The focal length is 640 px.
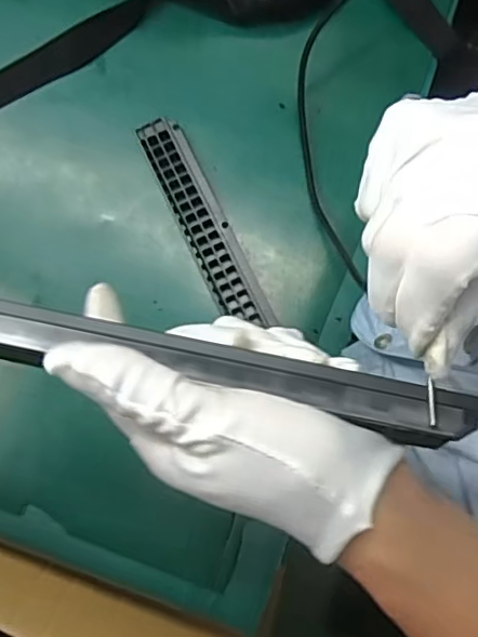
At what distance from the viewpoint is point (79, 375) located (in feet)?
0.780

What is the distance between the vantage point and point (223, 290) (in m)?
0.544

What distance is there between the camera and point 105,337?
0.832ft

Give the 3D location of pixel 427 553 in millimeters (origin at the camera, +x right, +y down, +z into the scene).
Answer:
(70, 84, 246)

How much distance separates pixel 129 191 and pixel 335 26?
244mm

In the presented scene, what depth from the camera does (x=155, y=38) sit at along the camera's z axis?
0.564 meters

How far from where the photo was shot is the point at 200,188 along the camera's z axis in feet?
1.824

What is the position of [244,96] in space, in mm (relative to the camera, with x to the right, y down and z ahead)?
(6, -205, 568)

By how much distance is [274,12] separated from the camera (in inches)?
21.68

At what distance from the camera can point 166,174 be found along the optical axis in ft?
1.827

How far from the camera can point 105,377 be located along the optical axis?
23.8 cm

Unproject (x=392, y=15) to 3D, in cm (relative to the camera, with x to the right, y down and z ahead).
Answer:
(14.0, -27.8, 55.1)

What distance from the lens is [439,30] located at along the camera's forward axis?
1.838 feet
